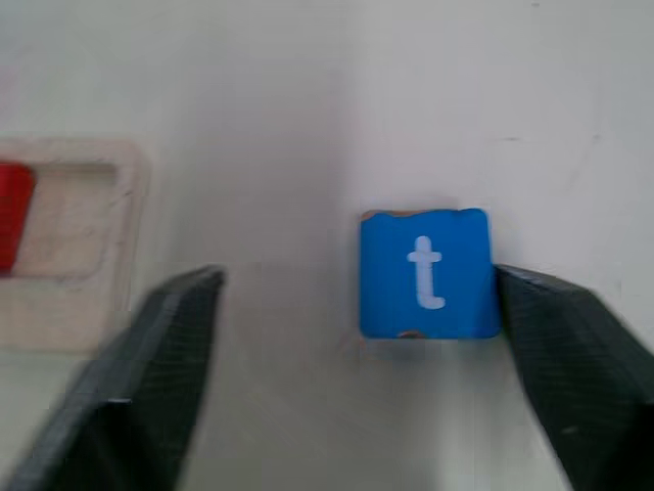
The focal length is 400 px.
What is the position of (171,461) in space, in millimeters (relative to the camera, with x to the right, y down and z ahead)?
(-26, 37, 68)

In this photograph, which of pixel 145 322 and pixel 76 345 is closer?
pixel 145 322

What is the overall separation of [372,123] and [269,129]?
31 millimetres

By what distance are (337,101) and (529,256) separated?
0.232 feet

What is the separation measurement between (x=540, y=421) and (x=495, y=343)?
23mm

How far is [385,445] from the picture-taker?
9.6 cm

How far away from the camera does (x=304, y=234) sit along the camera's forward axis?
0.111 m

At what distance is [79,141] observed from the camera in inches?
4.42

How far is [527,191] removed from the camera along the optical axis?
0.363 ft

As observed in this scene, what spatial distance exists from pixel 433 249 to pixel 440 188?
0.023m

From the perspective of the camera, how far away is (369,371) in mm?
100

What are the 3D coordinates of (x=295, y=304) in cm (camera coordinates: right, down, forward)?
(-0.7, 1.6, 10.5)

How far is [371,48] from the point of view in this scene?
0.128 meters

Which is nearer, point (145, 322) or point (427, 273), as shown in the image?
point (145, 322)

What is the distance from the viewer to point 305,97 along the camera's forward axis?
0.124 metres

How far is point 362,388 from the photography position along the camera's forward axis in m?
0.099

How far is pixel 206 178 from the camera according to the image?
0.115 meters

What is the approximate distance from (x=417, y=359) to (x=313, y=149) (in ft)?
0.214

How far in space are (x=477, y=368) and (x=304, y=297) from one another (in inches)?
1.84

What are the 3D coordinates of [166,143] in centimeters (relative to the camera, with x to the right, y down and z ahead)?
(-4.6, -2.9, 11.7)

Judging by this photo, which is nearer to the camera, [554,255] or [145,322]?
[145,322]
